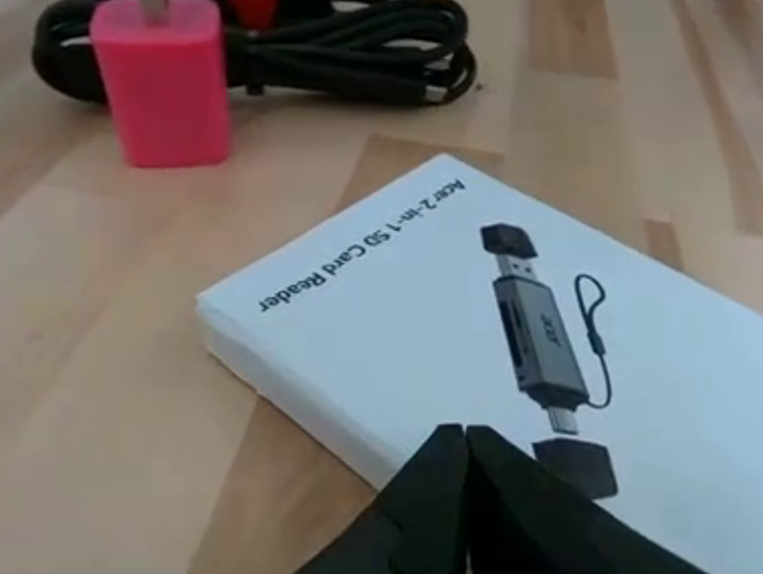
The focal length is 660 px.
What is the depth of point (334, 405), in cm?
13.2
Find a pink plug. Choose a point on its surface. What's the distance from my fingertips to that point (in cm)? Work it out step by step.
Where the fingertips would meet: at (468, 460), depth ~ 11.0 cm
Pink plug: at (154, 33), depth ~ 18.3 cm
Forward = object depth - fingertip depth = 18.3 - 11.0 = 7.3 cm
Right of the fingertips ~ -8.2 cm
Down from the fingertips ~ -10.7 cm
Distance = sqrt(forward**2 + right**2 + down**2) = sqrt(7.3**2 + (-8.2)**2 + (-10.7)**2) = 15.3 cm
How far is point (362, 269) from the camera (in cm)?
16.0
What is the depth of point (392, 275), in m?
0.160
